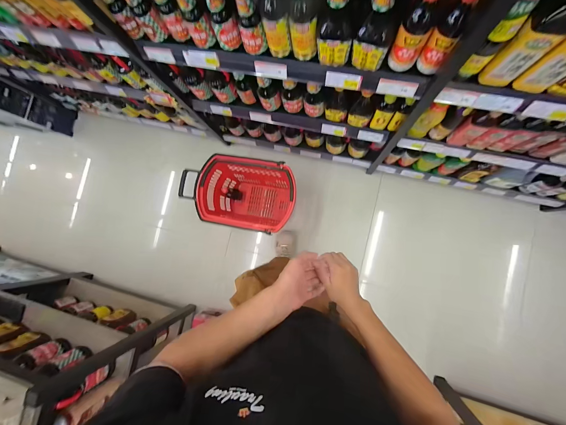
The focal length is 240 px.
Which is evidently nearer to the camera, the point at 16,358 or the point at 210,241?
the point at 16,358

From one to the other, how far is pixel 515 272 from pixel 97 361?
112.07 inches

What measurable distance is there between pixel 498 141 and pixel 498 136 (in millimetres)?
35

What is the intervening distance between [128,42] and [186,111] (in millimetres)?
530

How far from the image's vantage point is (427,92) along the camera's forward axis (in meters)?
0.602

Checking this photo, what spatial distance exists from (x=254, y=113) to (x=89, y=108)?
3.672 ft

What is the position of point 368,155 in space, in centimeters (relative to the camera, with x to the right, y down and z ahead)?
(44.0, -29.3, 125.3)

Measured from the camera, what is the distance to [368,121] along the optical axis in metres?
0.875

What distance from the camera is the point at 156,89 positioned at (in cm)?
101.4

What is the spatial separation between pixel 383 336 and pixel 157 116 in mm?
1487

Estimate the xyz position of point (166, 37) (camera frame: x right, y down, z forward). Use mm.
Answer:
(-332, -498, 693)

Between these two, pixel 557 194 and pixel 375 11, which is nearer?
pixel 375 11

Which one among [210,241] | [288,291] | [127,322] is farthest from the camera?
[210,241]

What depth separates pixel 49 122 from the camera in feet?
4.899

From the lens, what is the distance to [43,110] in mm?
1440

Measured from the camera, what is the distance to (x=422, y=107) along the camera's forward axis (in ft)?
2.178

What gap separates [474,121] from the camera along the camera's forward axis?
719 mm

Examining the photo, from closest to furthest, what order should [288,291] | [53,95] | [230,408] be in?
[230,408] → [288,291] → [53,95]

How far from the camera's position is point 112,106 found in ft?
4.551

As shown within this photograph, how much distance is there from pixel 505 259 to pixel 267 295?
2.465 metres

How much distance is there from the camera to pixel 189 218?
90.82 inches

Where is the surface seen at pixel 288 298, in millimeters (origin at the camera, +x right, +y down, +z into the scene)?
(11, 161, 452)
